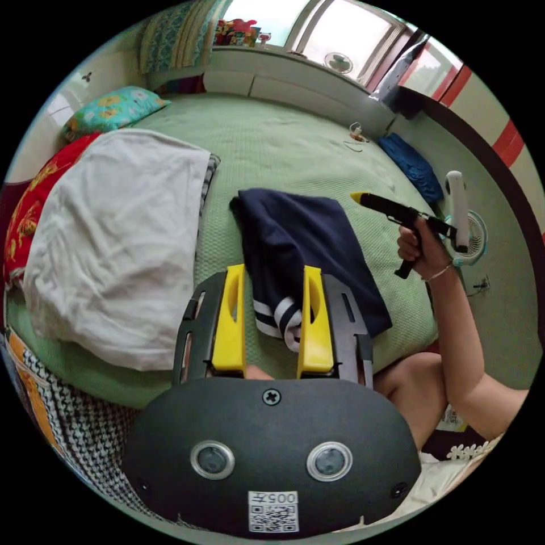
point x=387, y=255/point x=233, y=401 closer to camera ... point x=233, y=401
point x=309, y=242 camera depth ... 26.5 centimeters
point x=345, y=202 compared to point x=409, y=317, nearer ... point x=409, y=317
